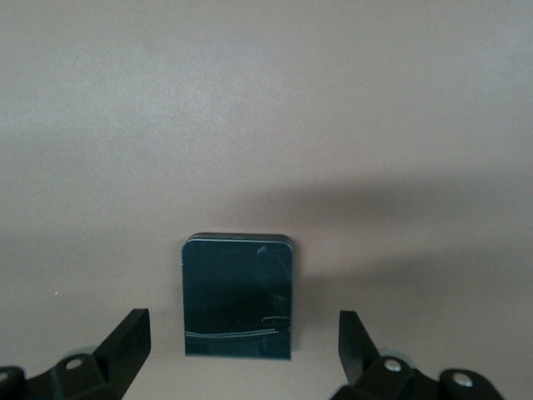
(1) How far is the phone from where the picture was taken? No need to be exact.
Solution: approximately 8 inches
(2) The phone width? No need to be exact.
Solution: approximately 3 inches
